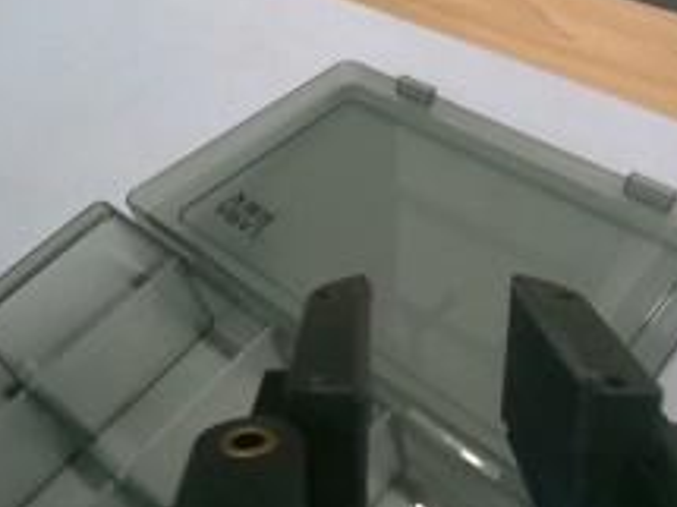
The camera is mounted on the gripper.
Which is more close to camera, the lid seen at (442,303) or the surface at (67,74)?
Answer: the lid seen at (442,303)
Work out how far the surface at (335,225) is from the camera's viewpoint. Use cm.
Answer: 29.0 centimetres
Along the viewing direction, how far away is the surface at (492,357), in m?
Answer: 0.240 metres
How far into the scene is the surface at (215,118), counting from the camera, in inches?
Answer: 13.9 inches
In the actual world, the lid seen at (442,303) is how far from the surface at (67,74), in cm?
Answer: 26.7 centimetres
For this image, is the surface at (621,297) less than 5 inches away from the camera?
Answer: nope
